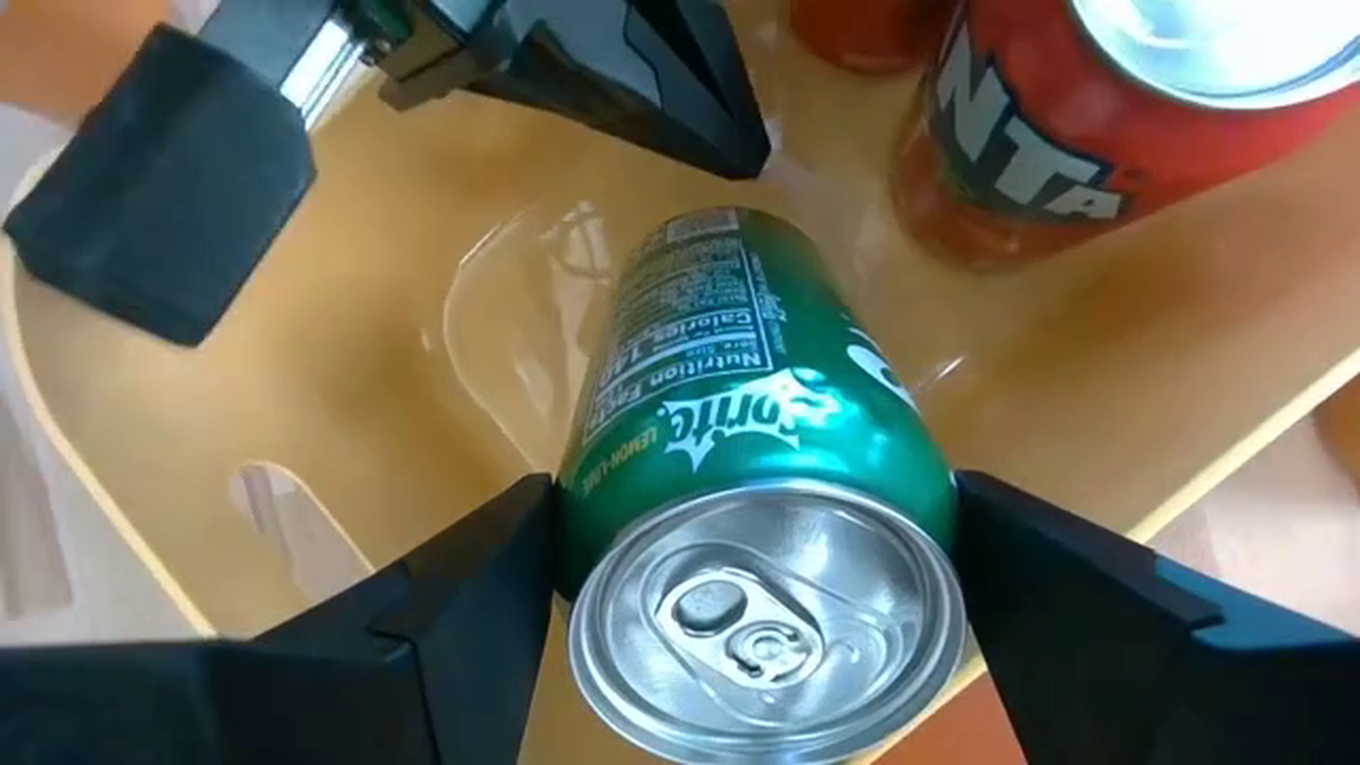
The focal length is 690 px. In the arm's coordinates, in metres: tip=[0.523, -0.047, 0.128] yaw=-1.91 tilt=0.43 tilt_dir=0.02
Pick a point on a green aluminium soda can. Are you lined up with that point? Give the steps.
Green aluminium soda can: pixel (749, 574)
Where the gripper would land: (760, 500)
Offset right in the picture ≈ -0.001 m
Offset up in the picture ≈ -0.007 m
Picture right, in the arm's axes = (cos(yaw), sin(yaw)) = (cos(-1.91), sin(-1.91)) = (-0.333, -0.943)
Picture up, in the arm's axes = (-sin(yaw), cos(yaw)) = (0.943, -0.333)
Move = offset right * picture right + offset up * picture up = -0.001 * (-0.333, -0.943) + (-0.007) * (0.943, -0.333) = (-0.006, 0.003) m
Goal = tip + move = (0.523, -0.047) + (-0.006, 0.003) = (0.517, -0.044) m
Length of the move = sqrt((-0.006)^2 + 0.003^2) = 0.007 m
Lined up (within 0.02 m)? 0.007 < 0.02, so yes
